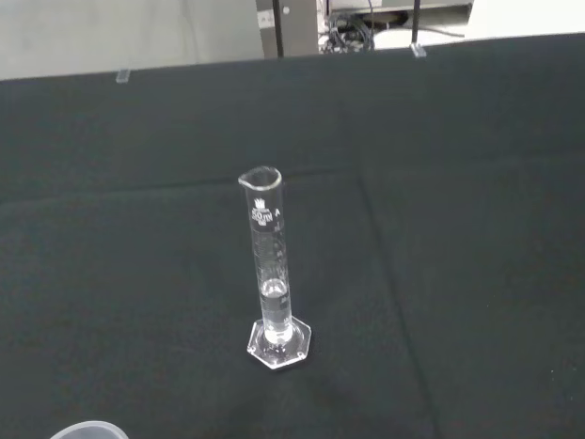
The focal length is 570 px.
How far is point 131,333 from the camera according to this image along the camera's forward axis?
0.558m

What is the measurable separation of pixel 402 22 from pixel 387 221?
234.7cm

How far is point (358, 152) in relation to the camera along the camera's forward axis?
764 millimetres

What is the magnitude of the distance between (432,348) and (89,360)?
0.316 meters

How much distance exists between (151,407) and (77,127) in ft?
1.621

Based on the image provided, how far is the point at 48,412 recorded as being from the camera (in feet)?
1.636

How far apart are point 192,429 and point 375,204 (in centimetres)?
33.4

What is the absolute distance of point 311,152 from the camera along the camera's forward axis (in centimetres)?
76.9

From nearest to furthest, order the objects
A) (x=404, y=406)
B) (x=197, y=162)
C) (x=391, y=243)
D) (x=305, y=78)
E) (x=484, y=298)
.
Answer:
(x=404, y=406)
(x=484, y=298)
(x=391, y=243)
(x=197, y=162)
(x=305, y=78)

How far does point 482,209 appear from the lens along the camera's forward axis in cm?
66.8

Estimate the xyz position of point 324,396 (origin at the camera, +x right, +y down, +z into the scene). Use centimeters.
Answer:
(2.7, 15.3, 49.6)

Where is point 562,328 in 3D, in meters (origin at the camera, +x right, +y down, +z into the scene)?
(0.251, 0.102, 0.538)

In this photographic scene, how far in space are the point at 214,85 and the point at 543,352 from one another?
0.629 metres

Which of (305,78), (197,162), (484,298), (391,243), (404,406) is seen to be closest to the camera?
(404,406)

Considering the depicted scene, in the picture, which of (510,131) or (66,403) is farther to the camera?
(510,131)

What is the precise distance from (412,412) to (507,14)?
1050 mm

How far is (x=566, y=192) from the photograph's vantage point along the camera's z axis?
0.684 metres

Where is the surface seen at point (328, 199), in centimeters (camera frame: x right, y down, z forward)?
(4.4, -2.4, 69.4)

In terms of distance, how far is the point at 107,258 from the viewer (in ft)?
2.090

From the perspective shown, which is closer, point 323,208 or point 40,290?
point 40,290

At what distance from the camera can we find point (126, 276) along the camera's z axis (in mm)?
614

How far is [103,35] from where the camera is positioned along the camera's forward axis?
5.827 feet

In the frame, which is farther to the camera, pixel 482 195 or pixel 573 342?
pixel 482 195
